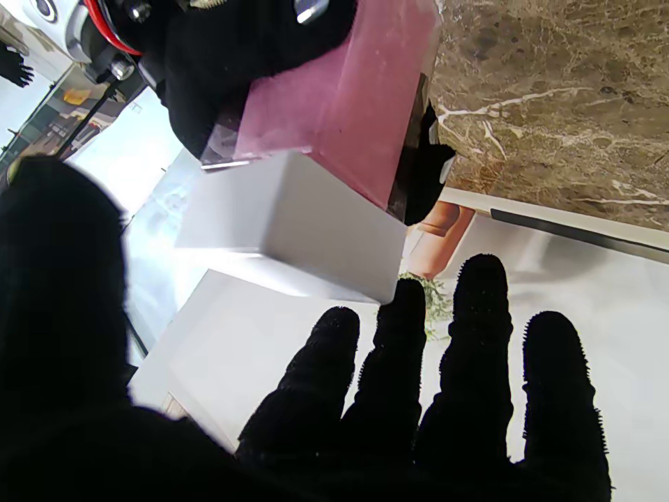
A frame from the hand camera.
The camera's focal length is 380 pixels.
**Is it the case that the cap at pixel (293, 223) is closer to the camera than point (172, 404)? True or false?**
True.

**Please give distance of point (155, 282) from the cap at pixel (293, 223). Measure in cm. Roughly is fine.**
roughly 227 cm

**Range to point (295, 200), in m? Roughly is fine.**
That's 0.10 m.

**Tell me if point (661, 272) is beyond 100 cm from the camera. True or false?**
False.

